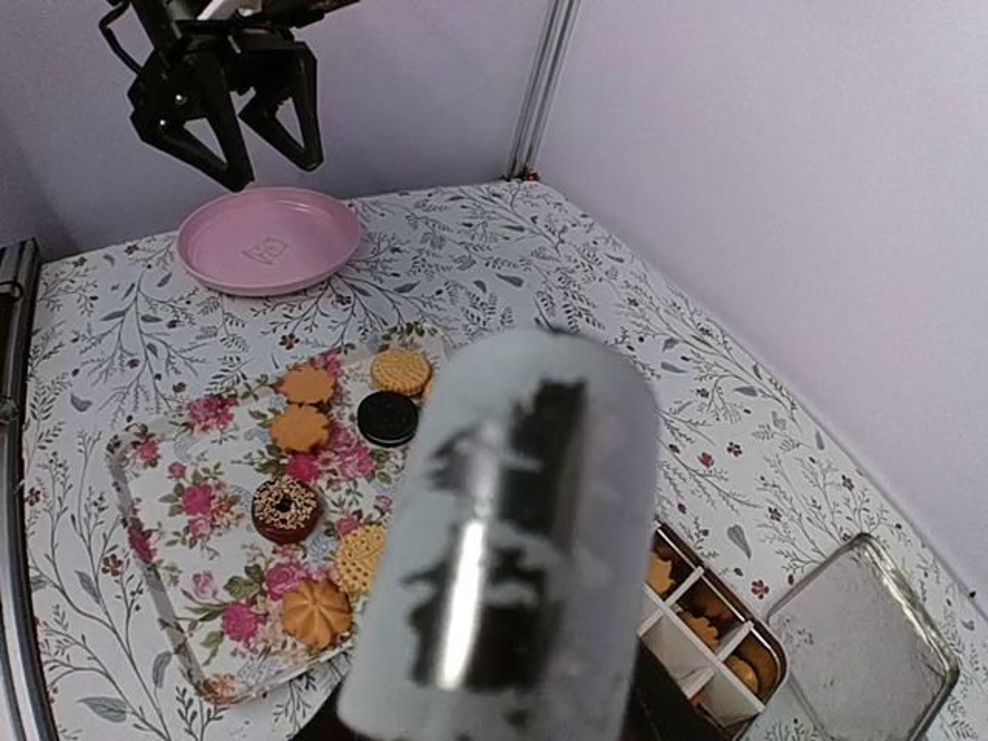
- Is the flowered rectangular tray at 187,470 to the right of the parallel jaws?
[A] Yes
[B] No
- [B] No
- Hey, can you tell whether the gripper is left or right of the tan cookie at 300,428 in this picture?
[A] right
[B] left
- [A] right
